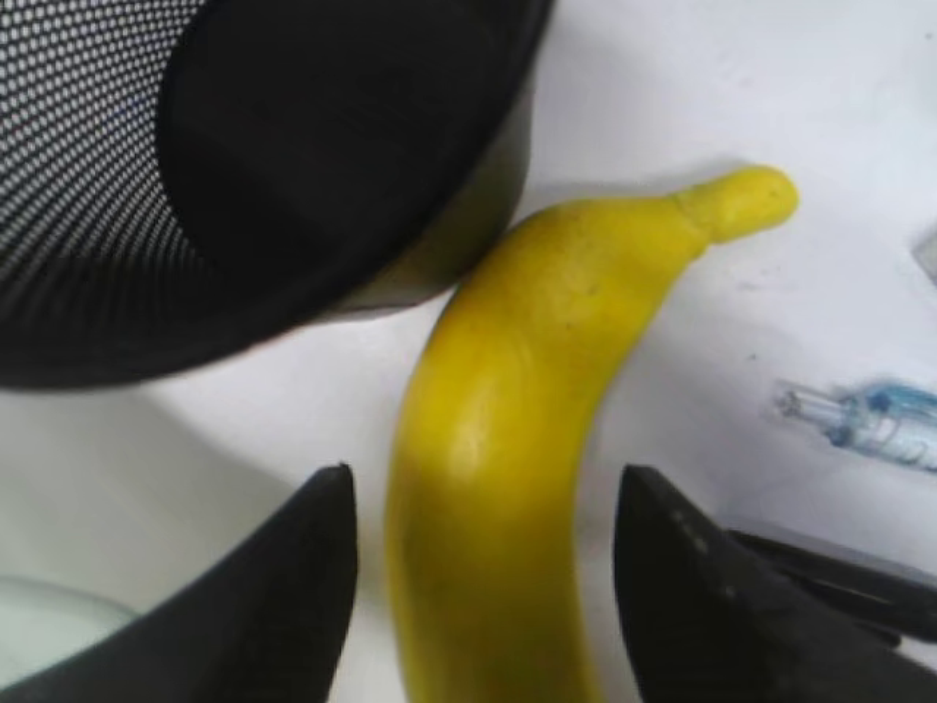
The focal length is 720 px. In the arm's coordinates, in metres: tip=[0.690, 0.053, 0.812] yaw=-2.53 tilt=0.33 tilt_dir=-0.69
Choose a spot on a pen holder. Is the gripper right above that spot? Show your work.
Pen holder: pixel (221, 160)
Where the gripper would land: (485, 535)
Offset right in the picture ≈ -0.057 m
Offset up in the picture ≈ 0.067 m
Picture right, in the arm's axes = (cos(yaw), sin(yaw)) = (cos(-2.53), sin(-2.53)) = (-0.819, -0.574)
Picture up, in the arm's axes = (-sin(yaw), cos(yaw)) = (0.574, -0.819)
Move = offset right × picture right + offset up × picture up = -0.057 × (-0.819, -0.574) + 0.067 × (0.574, -0.819) = (0.085, -0.022) m
Target = tip + move = (0.690, 0.053) + (0.085, -0.022) = (0.775, 0.031) m
Distance to move = √(0.085² + (-0.022)²) = 0.088 m
Lined up (within 0.02 m)? 0.088 ≥ 0.02, so no
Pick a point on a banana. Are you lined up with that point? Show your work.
Banana: pixel (514, 410)
Where the gripper would land: (485, 535)
Offset right in the picture ≈ 0.004 m
Offset up in the picture ≈ 0.020 m
Picture right, in the arm's axes = (cos(yaw), sin(yaw)) = (cos(-2.53), sin(-2.53)) = (-0.819, -0.574)
Picture up, in the arm's axes = (-sin(yaw), cos(yaw)) = (0.574, -0.819)
Move = offset right × picture right + offset up × picture up = 0.004 × (-0.819, -0.574) + 0.020 × (0.574, -0.819) = (0.008, -0.019) m
Target = tip + move = (0.690, 0.053) + (0.008, -0.019) = (0.698, 0.034) m
Distance to move = √(0.008² + (-0.019)²) = 0.021 m
Lined up (within 0.02 m)? 0.021 ≥ 0.02, so no
